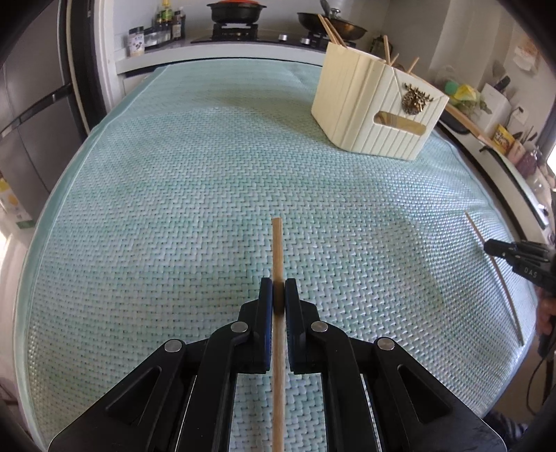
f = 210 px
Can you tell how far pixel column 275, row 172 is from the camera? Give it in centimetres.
Somewhere near 20.5 cm.
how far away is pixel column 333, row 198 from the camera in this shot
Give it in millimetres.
Pixel column 333, row 198 sits about 196 mm away.
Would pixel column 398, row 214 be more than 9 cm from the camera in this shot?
yes
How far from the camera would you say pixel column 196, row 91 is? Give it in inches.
About 12.5 in.
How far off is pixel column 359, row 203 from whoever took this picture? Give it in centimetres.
19.7 cm from the camera.
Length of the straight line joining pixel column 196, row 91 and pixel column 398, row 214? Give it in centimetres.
That's roughly 38.2 cm.
